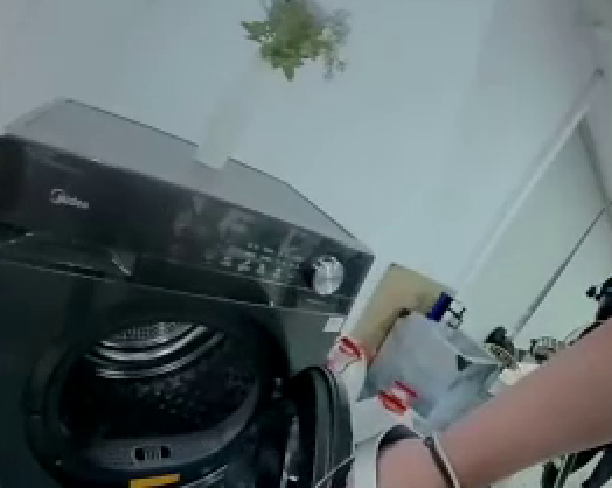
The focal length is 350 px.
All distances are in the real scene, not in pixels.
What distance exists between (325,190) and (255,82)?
75.0 centimetres

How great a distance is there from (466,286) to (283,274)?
180.2 centimetres

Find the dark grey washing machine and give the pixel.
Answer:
(82, 283)

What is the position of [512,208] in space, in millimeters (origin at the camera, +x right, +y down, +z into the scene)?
(1200, -285, 1973)

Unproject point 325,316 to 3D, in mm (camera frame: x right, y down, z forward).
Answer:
(33, 131, 675)

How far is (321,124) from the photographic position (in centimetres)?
133.1

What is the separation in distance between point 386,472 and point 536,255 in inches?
122.58

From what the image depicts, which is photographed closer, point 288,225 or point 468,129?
point 288,225

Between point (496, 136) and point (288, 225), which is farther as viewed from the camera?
point (496, 136)

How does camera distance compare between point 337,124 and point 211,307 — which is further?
point 337,124

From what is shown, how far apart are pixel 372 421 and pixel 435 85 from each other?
52.43 inches

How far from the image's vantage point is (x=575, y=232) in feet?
9.581

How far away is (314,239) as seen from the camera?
60.4 centimetres

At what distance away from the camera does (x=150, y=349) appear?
74.7 centimetres

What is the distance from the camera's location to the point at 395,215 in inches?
64.60

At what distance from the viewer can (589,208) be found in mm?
2870

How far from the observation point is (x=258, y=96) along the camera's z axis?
73.0cm

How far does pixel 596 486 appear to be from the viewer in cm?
157.5
